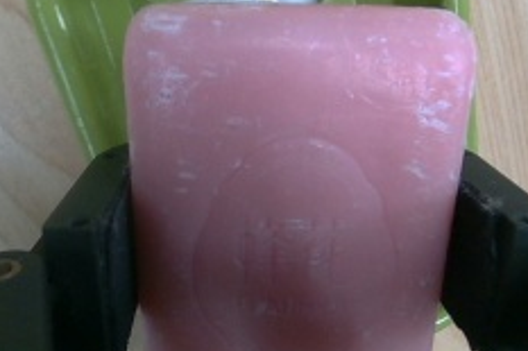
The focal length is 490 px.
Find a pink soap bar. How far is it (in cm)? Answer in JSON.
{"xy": [297, 103], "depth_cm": 7.2}
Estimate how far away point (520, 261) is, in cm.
7.2
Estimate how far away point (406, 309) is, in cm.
8.3
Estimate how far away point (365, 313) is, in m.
0.082
